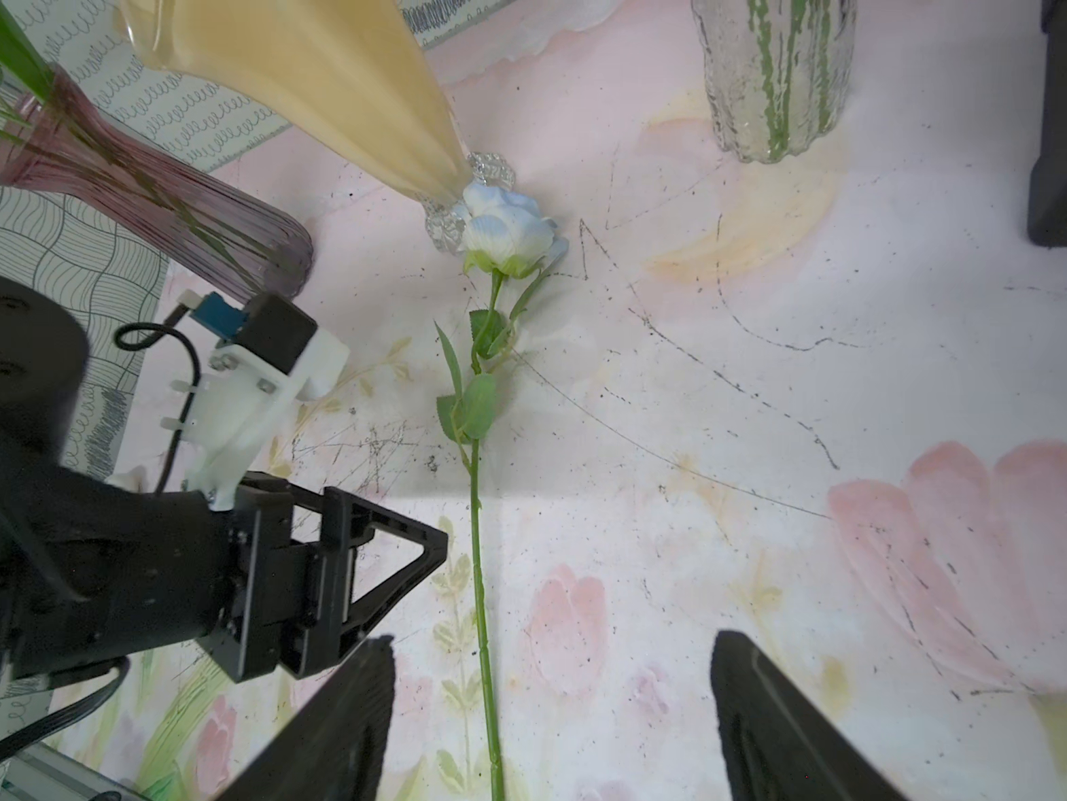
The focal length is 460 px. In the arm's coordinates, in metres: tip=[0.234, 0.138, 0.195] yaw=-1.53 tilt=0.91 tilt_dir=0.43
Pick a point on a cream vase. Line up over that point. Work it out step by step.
Cream vase: at (325, 83)
Where the gripper would land: (698, 613)
Gap right in the image ≈ -0.146 m
Gap up in the image ≈ 0.256 m
Image right, in the arm's axes = (cos(yaw), sin(yaw)) = (cos(-1.53), sin(-1.53)) = (0.041, -0.999)
Image up, in the arm's axes = (-sin(yaw), cos(yaw)) = (0.999, 0.041)
Move = gap right × image right + gap up × image up = -0.146 × (0.041, -0.999) + 0.256 × (0.999, 0.041) = (0.250, 0.156) m
New position = tip + move = (0.234, 0.138) + (0.250, 0.156) = (0.484, 0.294) m
Distance to move = √(0.250² + 0.156²) = 0.295 m
Lined up to begin with (within 0.02 m)? 0.295 ≥ 0.02, so no
